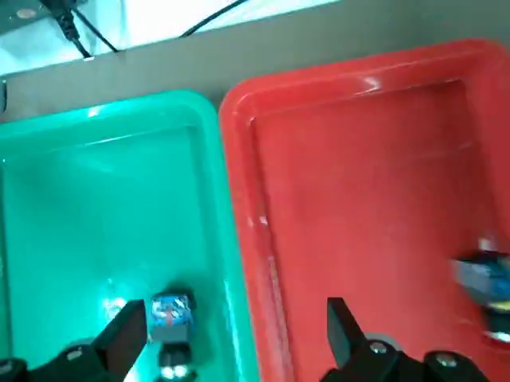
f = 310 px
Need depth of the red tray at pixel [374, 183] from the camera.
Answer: Roughly 29.2 centimeters.
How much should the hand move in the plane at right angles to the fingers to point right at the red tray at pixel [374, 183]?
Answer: Right by 12.1 centimeters / up by 4.7 centimeters.
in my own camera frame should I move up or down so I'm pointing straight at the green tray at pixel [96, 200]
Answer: Up.
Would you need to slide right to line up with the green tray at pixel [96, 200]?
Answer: No.
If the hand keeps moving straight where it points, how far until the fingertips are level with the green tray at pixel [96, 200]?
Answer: Roughly 15.5 centimeters.
